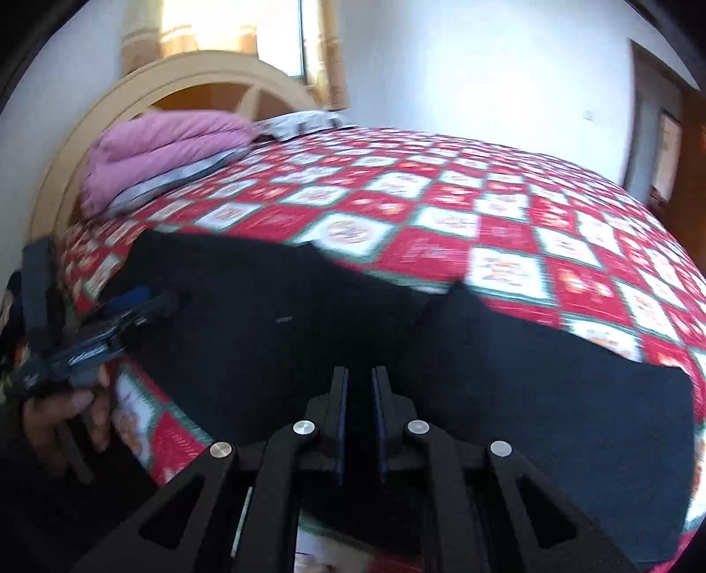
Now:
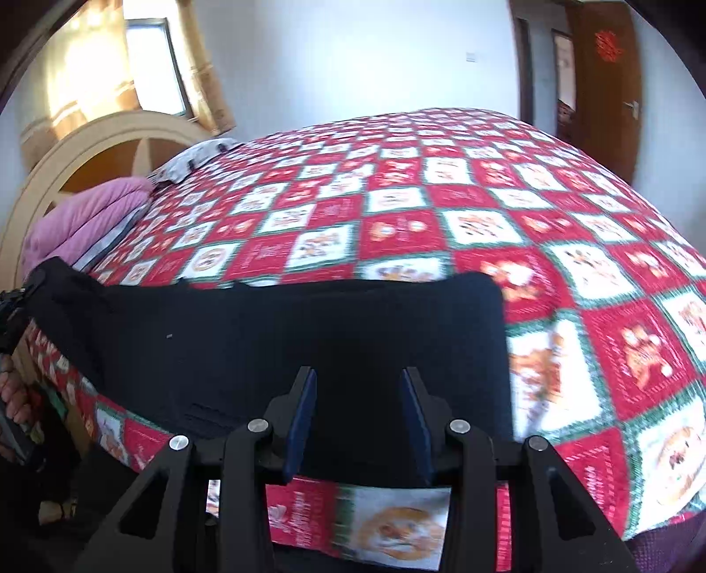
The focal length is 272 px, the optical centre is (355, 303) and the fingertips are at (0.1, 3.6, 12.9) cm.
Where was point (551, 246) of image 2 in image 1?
[695, 353]
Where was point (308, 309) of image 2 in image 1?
[538, 359]
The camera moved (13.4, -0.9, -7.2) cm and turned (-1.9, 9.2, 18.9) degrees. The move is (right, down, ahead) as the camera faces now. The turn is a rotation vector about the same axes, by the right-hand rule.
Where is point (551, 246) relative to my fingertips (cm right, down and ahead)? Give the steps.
Same point in image 1: (695, 353)
Lens distortion: too large to triangulate
Depth by eye ≈ 22.3 cm
Right of the camera ≈ 20.2 cm
Down from the camera ≈ -5.9 cm
From the fingertips = (right, down, depth) - fingertips = (20.2, -5.9, 22.3) - (0.1, 3.6, 12.9) = (20.1, -9.5, 9.4) cm
Between the fingers? no
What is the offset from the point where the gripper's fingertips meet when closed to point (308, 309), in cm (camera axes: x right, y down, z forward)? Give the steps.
Same point in image 1: (538, 359)
Lens distortion: too large to triangulate
Depth by eye ≈ 22.5 cm
Right of the camera = (x - centre x) × depth / focal length = (308 - 355) × 22.5 / 272 = -3.9 cm
Down from the camera = (y - centre y) × depth / focal length = (309 - 303) × 22.5 / 272 = 0.5 cm
From the fingertips = (right, down, depth) - fingertips = (-3.9, 0.5, 22.5) - (0.1, 3.6, 12.9) = (-4.0, -3.1, 9.6) cm
Between the fingers? no
